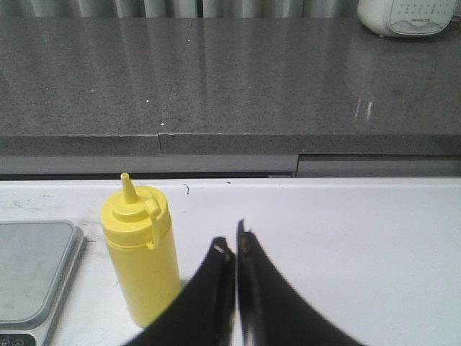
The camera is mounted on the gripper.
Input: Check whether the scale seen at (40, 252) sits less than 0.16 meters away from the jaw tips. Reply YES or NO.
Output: NO
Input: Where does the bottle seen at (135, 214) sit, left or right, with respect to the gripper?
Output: left
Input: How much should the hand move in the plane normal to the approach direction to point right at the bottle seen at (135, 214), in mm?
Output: 83 millimeters to the left; 74 millimeters down
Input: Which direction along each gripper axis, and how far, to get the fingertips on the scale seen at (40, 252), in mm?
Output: 232 millimeters to the left; 180 millimeters down; 268 millimeters forward
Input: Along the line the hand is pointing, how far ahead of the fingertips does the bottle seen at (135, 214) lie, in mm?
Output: ~168 millimeters
